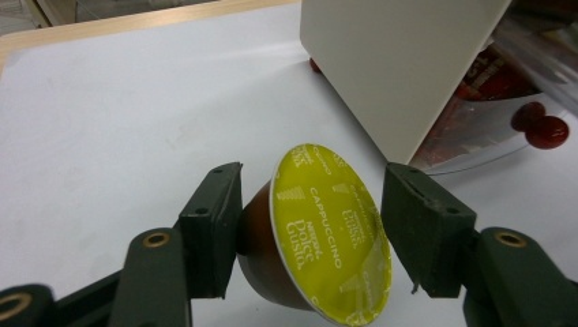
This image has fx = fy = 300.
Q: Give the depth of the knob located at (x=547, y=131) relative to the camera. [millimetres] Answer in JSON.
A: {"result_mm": 149}
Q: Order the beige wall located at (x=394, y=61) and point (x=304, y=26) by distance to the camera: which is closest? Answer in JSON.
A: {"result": "beige wall located at (x=394, y=61)"}
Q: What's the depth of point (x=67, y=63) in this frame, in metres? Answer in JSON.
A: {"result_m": 0.26}
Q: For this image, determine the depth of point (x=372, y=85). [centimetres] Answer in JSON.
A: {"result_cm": 18}
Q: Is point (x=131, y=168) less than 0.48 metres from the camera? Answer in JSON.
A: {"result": true}
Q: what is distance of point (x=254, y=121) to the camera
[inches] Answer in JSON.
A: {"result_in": 9}
